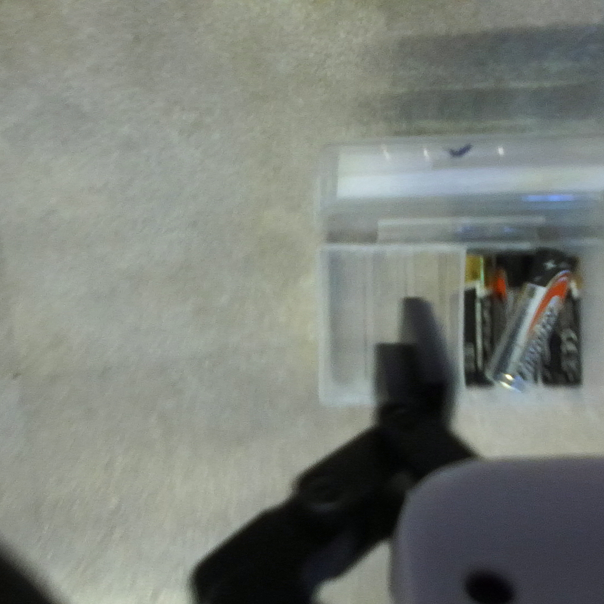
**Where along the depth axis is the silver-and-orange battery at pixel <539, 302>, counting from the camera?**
Approx. 19.7 cm.

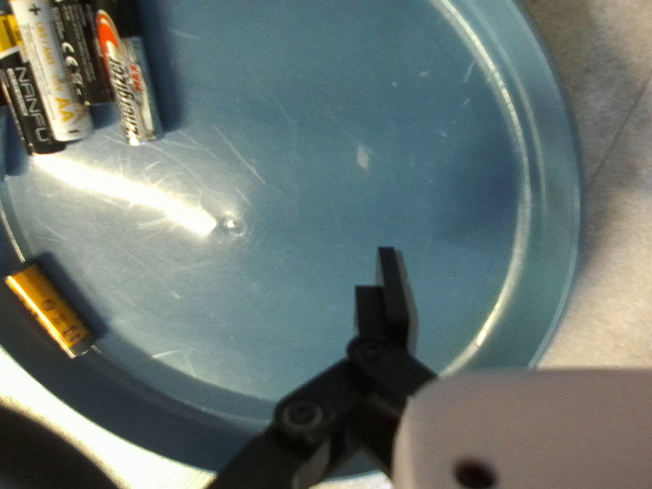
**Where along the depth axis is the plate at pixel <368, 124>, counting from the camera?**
Approx. 17.0 cm.

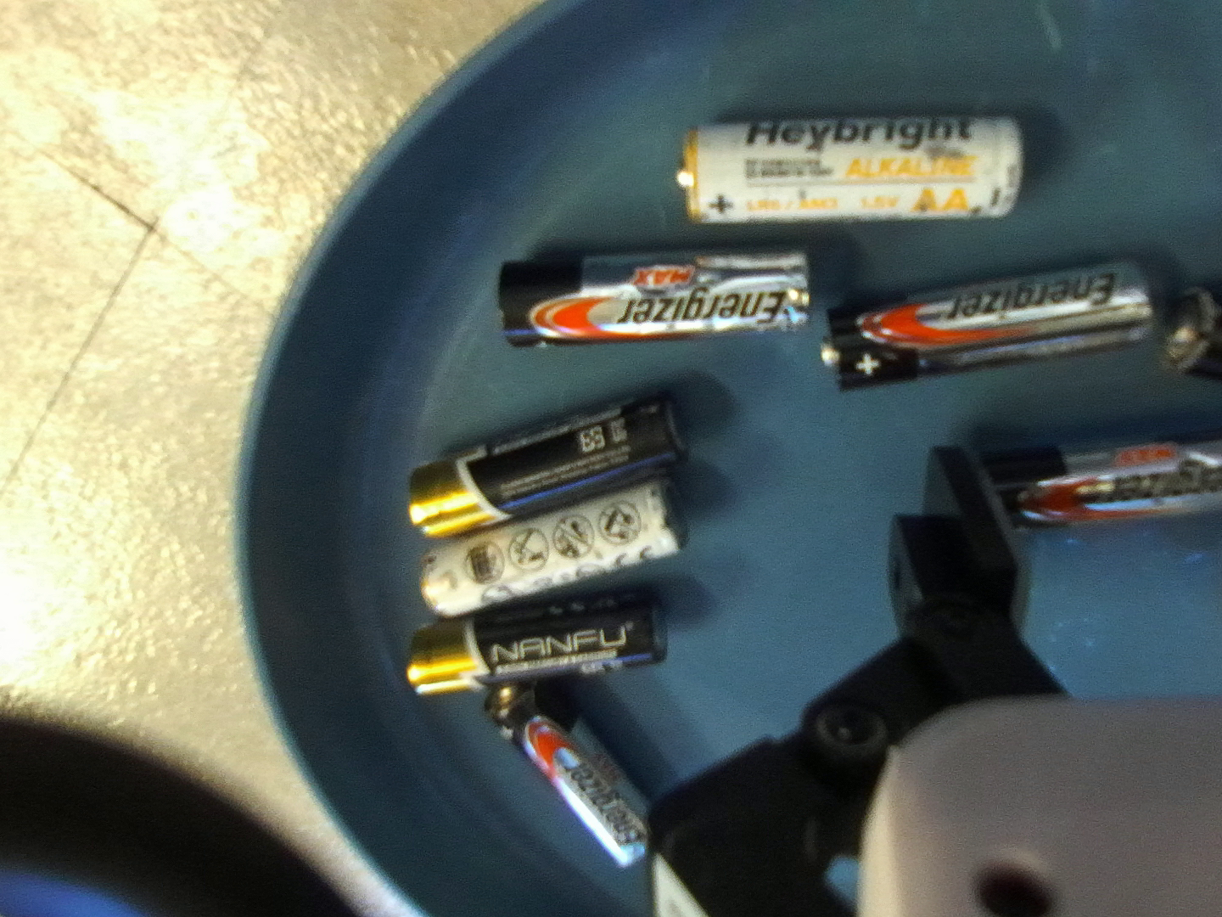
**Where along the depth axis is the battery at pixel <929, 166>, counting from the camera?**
Approx. 12.9 cm.

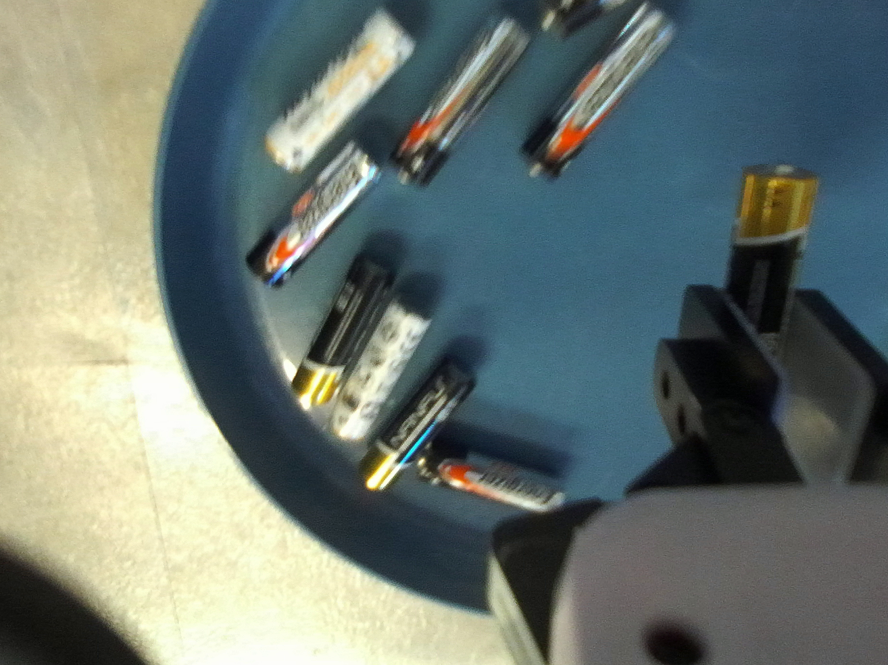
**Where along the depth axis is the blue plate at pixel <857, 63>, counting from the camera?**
Approx. 20.3 cm.

